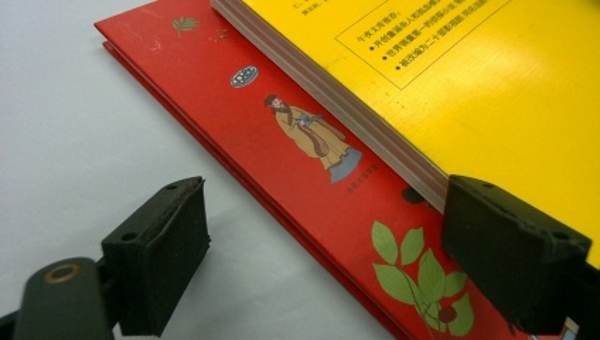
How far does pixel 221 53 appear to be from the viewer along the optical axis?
137 mm

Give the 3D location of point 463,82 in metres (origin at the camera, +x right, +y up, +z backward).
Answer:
(0.058, 0.031, -0.109)

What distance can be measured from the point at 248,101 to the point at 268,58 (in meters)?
0.027

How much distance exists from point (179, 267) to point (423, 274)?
0.234ft

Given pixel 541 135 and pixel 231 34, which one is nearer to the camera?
pixel 541 135

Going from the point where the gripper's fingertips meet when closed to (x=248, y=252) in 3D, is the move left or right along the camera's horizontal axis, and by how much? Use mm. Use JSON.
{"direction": "left", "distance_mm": 27}

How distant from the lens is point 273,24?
12.6 centimetres

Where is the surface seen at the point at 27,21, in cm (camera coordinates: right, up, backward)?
(-13.5, 7.4, -15.2)

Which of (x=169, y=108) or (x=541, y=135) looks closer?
(x=541, y=135)

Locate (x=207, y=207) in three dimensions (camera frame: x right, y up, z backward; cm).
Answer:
(-3.4, -1.3, -11.2)

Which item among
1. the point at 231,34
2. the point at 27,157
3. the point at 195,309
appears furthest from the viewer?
the point at 231,34

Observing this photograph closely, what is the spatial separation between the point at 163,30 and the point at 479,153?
0.141m

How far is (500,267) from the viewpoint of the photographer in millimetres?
68

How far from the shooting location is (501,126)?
0.328ft

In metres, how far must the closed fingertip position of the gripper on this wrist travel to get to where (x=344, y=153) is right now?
0.016

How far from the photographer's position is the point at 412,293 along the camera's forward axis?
9.1 cm

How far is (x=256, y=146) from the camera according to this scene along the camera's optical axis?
113 mm

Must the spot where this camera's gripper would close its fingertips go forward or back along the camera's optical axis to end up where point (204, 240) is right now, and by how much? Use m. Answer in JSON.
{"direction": "back", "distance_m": 0.025}

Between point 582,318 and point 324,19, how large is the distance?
0.387 feet

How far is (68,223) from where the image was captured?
0.104 meters

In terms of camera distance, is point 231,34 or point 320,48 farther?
point 231,34

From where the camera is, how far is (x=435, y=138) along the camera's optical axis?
9.6 cm

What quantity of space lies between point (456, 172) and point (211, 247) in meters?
0.082

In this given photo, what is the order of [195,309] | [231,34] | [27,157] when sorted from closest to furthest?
1. [195,309]
2. [27,157]
3. [231,34]

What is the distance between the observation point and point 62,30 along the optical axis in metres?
0.152

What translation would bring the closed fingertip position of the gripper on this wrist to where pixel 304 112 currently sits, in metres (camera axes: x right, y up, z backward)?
(-0.008, 0.031, -0.010)

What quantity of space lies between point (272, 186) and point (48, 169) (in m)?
0.084
